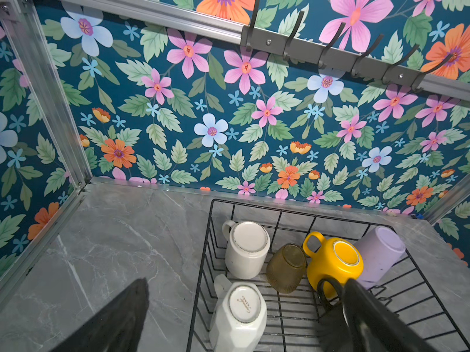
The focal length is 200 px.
Q: The yellow mug at (337, 260) sits on which side of the fingers, left or right?
A: Right
Q: The gripper needs to line up with the lilac tumbler; what side-to-side move does that take? (in meters)
A: Right: 0.264m
Q: Under 0.18m from my fingertips to the white mug at (246, 235)?
A: No
